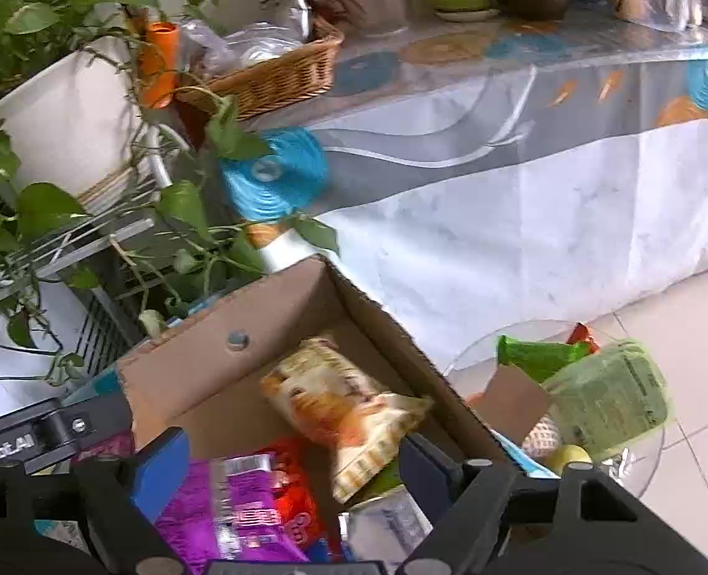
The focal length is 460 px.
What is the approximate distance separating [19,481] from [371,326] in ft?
0.99

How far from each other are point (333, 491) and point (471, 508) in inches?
8.39

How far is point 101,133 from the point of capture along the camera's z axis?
359mm

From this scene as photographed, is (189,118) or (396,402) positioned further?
(189,118)

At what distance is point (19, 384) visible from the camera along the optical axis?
0.46 metres

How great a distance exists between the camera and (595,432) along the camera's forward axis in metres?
0.45

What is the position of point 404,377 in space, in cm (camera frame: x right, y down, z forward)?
(3.8, 6.5, 33.2)

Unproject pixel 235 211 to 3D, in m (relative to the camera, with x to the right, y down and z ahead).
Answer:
(-0.116, -0.076, 0.442)

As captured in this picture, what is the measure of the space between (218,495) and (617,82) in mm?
542

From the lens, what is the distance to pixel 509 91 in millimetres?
419

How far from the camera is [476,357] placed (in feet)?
2.09

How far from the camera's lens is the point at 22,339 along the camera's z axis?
18.99 inches

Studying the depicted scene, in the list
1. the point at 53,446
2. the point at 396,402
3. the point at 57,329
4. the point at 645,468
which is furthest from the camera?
the point at 57,329

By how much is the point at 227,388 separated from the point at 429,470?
30.6 cm

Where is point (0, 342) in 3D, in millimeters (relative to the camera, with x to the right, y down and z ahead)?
(-429, 62, 444)

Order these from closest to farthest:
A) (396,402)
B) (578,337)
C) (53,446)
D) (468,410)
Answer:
(53,446) < (468,410) < (396,402) < (578,337)

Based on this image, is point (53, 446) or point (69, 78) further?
point (69, 78)

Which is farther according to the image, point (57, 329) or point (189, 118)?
point (57, 329)

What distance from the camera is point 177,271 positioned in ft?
1.34

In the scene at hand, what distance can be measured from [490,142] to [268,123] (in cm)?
23.2

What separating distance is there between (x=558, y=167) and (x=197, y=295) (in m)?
0.42

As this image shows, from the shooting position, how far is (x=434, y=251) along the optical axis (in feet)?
1.76

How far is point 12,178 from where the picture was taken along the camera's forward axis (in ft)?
1.00
